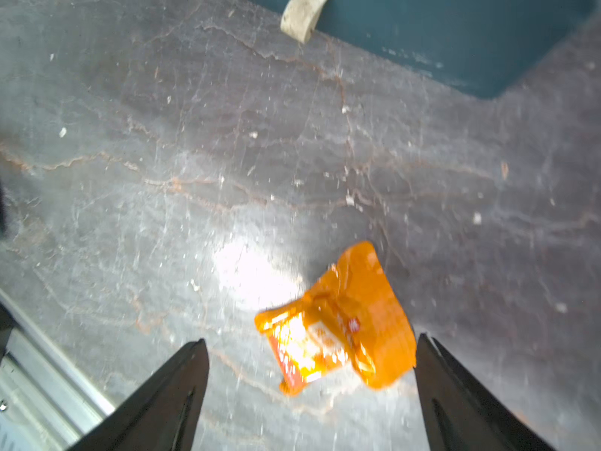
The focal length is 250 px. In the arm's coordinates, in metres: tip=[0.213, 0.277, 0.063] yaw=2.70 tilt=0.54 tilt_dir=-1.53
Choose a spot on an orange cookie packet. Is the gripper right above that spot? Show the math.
Orange cookie packet: at (346, 323)
Spot straight below the gripper: (329, 322)
Offset right in the image ≈ 0.009 m
Offset up in the image ≈ 0.000 m
Image right, in the arm's axes = (cos(yaw), sin(yaw)) = (cos(2.70), sin(2.70)) = (-0.904, 0.427)
Image up, in the arm's axes = (-sin(yaw), cos(yaw)) = (-0.427, -0.904)
Move = offset right * image right + offset up * image up = 0.009 * (-0.904, 0.427) + 0.000 * (-0.427, -0.904) = (-0.008, 0.004) m
Goal = tip + move = (0.213, 0.277) + (-0.008, 0.004) = (0.205, 0.281) m
Distance to move = sqrt((-0.008)^2 + 0.004^2) = 0.009 m
Lined up (within 0.02 m)? 0.009 < 0.02, so yes
